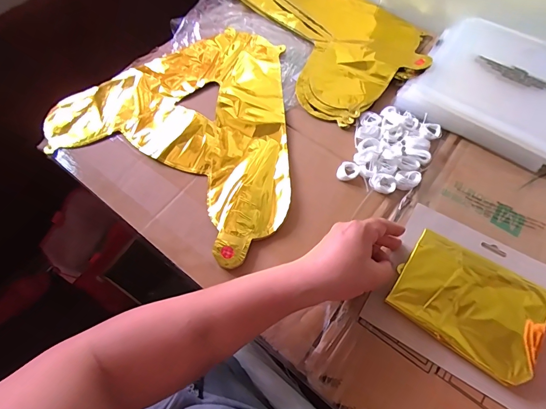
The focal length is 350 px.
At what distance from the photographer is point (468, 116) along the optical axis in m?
0.490

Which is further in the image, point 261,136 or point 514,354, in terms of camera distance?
point 261,136

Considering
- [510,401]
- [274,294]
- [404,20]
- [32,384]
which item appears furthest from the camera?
[404,20]

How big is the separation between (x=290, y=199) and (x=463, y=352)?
24.5 cm

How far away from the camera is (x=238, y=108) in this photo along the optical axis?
534mm

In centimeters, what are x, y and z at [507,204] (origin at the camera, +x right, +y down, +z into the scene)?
(29.5, 0.0, 45.8)

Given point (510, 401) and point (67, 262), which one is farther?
point (67, 262)

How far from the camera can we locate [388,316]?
1.293ft

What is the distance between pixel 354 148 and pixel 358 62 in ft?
0.547

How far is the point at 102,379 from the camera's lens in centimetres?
27.8

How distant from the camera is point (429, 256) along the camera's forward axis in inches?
16.39

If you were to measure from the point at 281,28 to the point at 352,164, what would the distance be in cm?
32.1

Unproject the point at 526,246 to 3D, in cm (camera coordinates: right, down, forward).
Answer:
(29.8, 5.0, 42.9)

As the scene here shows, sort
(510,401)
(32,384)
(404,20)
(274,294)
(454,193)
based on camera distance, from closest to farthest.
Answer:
(32,384) → (274,294) → (510,401) → (454,193) → (404,20)

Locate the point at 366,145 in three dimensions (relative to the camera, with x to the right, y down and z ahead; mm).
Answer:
(128, -82, 490)

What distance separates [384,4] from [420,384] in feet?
2.043

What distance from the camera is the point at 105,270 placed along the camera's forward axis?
0.912m

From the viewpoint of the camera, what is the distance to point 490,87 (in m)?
0.517

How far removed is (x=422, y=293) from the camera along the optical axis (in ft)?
1.299

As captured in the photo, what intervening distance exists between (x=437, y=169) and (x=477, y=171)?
2.08 inches

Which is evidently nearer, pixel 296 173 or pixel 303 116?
pixel 296 173

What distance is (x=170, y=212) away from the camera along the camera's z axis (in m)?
0.459

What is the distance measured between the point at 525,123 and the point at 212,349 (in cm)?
49.2
